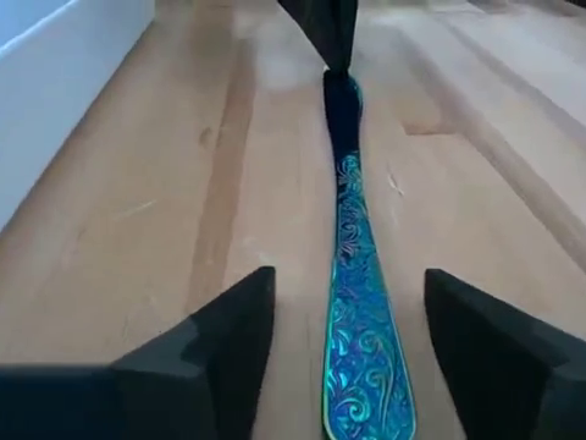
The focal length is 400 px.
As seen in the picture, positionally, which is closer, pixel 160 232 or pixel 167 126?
pixel 160 232

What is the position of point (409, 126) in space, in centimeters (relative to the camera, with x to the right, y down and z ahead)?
(6.3, -5.0, 21.1)

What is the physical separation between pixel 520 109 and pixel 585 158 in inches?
2.12

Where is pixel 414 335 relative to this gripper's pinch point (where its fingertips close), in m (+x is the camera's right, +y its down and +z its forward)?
(0.019, 0.015, 0.005)

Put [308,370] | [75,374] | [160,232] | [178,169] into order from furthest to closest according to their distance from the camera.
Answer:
[178,169]
[160,232]
[308,370]
[75,374]

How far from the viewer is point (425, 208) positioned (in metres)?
0.16

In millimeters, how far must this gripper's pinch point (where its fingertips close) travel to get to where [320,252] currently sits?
32

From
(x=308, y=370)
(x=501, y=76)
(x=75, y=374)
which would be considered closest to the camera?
(x=75, y=374)

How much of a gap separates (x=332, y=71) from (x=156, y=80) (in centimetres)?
11.0

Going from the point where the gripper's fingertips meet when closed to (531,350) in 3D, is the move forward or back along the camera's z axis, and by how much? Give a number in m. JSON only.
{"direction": "back", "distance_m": 0.047}

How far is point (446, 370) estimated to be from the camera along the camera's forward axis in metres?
0.09

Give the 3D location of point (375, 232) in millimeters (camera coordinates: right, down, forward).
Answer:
(31, 5, 146)

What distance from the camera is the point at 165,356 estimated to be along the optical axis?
0.06 metres

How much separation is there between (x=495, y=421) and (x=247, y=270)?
83 millimetres

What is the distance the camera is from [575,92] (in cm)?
24.6

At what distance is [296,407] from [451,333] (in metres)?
0.04

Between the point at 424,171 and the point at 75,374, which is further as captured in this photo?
the point at 424,171

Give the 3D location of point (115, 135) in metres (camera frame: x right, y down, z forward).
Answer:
(-0.088, -0.042, 0.202)

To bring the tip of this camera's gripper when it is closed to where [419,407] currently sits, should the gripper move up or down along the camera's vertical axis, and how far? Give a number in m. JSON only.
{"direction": "down", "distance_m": 0.028}

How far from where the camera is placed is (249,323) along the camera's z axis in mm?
74

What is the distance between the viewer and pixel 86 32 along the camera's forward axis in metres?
0.22

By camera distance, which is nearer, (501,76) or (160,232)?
(160,232)

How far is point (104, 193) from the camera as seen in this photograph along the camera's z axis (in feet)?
0.54

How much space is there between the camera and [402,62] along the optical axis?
28.1cm

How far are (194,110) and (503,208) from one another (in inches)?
6.43

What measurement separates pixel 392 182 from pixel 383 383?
3.84 inches

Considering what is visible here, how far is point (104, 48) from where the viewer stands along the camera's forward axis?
0.812ft
